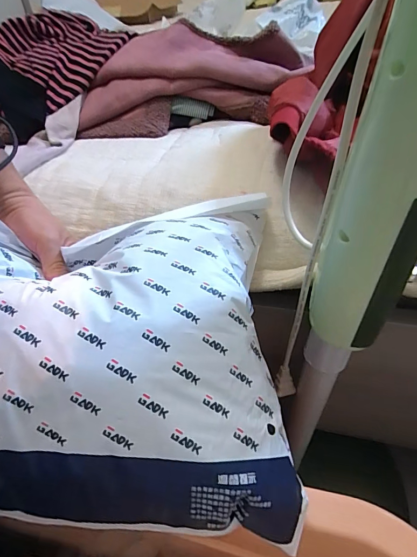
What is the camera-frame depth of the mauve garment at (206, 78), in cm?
60.5
